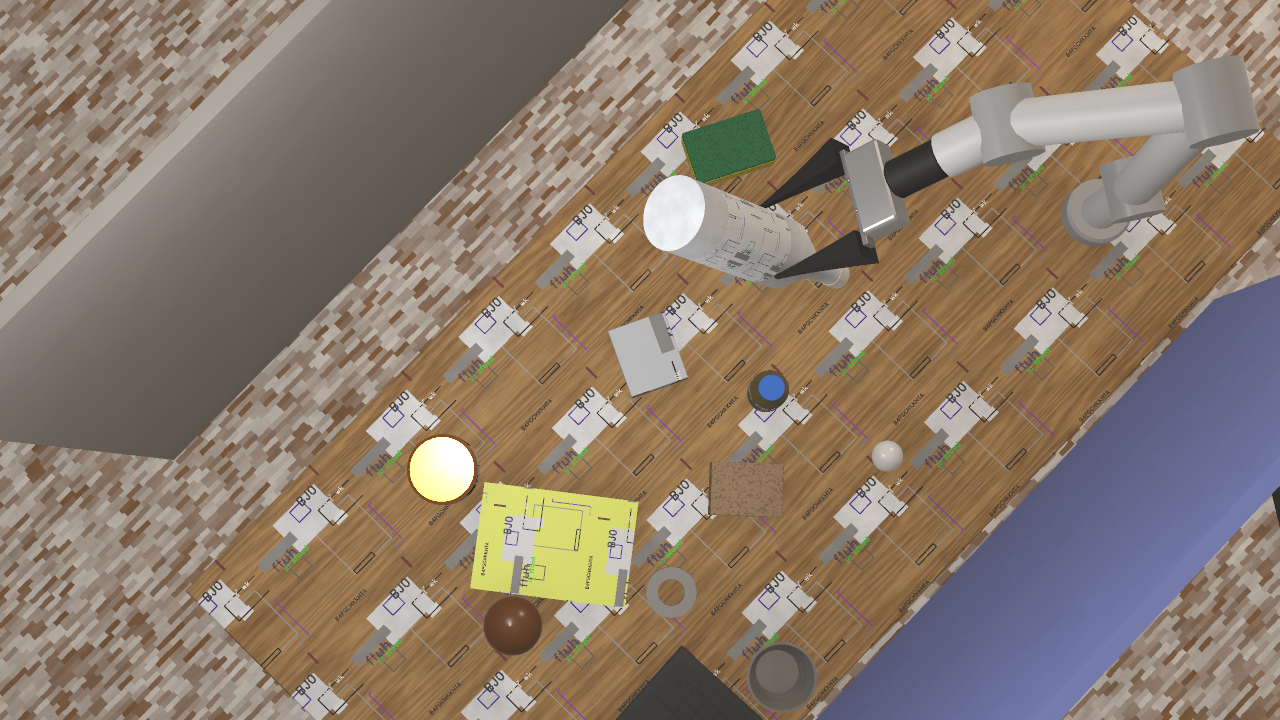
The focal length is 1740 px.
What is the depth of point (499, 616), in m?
2.034
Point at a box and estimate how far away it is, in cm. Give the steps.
Pixel: (746, 489)
Edges: (709, 488), (783, 490)
Size in pixels = sqrt((783 - 709)^2 + (490 - 488)^2) = 74 px
True size: about 8.7 cm
Depth = focal length * true size / size in pixels = 1740 * 8.7 / 74 = 204.6 cm
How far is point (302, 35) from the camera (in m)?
1.809
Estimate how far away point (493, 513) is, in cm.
209.8
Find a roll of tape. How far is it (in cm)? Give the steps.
Pixel: (679, 606)
Edges: (653, 574), (688, 609)
Size in pixels = sqrt((688 - 653)^2 + (609 - 574)^2) = 49 px
True size: about 6.0 cm
Depth = focal length * true size / size in pixels = 1740 * 6.0 / 49 = 213.1 cm
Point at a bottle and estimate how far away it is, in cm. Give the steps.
Pixel: (729, 234)
Edges: (733, 274), (761, 207)
Size in pixels = sqrt((761 - 733)^2 + (274 - 207)^2) = 73 px
True size: about 7.3 cm
Depth = focal length * true size / size in pixels = 1740 * 7.3 / 73 = 174.0 cm
